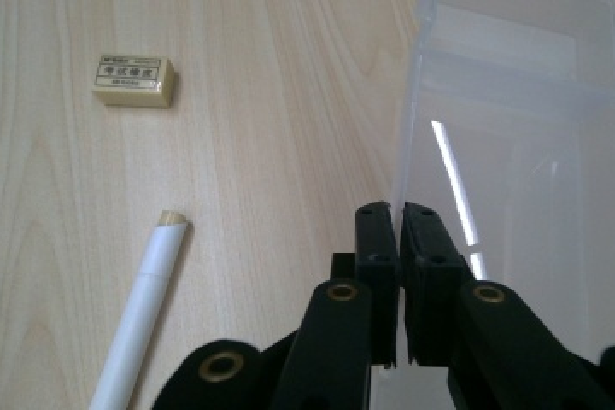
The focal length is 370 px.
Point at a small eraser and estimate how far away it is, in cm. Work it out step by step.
Pixel: (134, 77)
Edge pixels: (132, 104), (134, 56)
Size in the image = sqrt((134 - 132)**2 + (104 - 56)**2) = 48 px
True size ~ 2.3 cm
Depth = focal length * true size / size in the image = 370 * 2.3 / 48 = 17.7 cm
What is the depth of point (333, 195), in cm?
18.6
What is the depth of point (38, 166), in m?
0.172
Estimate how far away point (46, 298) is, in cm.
15.5
